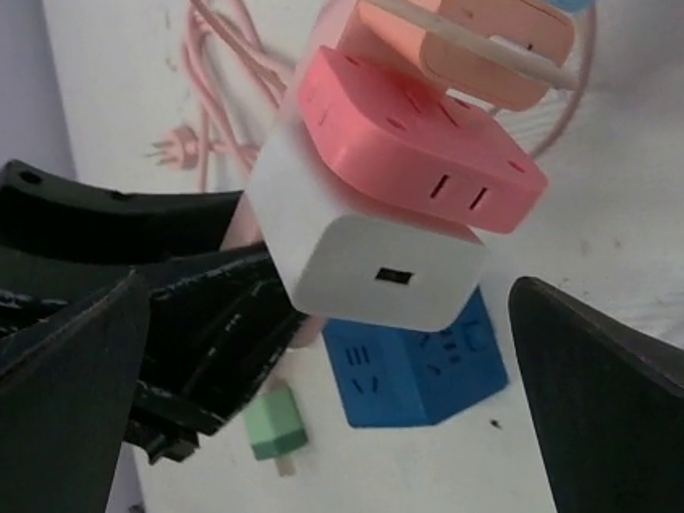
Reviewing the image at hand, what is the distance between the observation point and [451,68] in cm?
15.3

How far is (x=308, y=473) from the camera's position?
0.48m

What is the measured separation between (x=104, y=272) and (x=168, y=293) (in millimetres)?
22

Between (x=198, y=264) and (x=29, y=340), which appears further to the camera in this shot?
(x=198, y=264)

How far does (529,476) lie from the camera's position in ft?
1.04

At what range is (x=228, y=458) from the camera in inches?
22.64

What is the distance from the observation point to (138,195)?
9.41 inches

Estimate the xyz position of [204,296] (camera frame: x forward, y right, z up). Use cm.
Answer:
(20.6, -4.4, -1.3)

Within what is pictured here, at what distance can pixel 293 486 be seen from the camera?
0.49 meters

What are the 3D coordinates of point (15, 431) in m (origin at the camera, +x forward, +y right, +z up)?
(0.089, -0.046, -0.024)

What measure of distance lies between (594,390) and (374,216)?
67 mm

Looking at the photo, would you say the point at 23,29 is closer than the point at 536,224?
No

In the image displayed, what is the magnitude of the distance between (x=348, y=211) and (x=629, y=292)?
159 millimetres

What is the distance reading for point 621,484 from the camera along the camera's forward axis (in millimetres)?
96

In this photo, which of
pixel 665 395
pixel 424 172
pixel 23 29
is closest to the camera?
pixel 665 395

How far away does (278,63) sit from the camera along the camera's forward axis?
405mm

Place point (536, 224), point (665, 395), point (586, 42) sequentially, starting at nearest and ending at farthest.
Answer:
1. point (665, 395)
2. point (586, 42)
3. point (536, 224)

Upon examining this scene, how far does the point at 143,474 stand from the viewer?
0.77 m

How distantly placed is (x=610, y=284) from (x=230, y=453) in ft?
1.33

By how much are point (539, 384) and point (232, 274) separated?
10.8 cm

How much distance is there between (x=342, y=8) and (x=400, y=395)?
6.79 inches

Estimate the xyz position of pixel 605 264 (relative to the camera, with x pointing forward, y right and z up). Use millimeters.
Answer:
(265, 109, -3)

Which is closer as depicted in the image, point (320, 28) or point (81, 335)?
point (81, 335)
